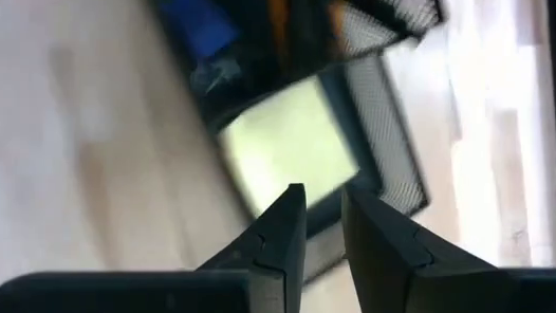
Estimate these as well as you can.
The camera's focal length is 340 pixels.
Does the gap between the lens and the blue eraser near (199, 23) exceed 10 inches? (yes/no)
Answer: no
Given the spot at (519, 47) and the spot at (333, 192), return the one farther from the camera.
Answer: The more distant is the spot at (519, 47).
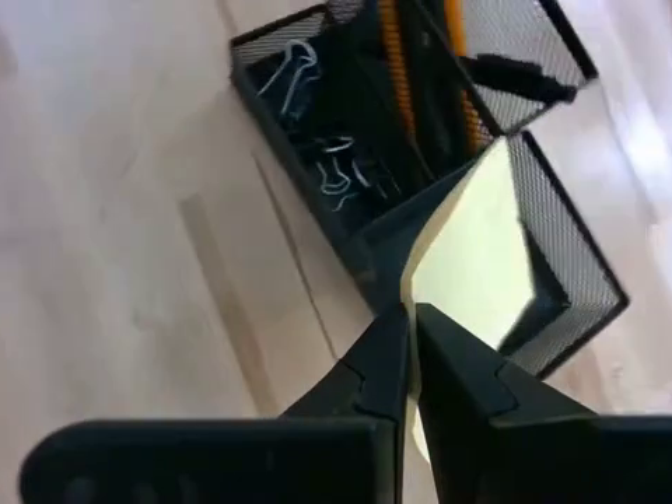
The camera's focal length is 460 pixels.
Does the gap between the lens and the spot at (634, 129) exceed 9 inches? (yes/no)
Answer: yes
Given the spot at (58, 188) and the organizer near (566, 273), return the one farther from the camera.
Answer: The more distant is the organizer near (566, 273).
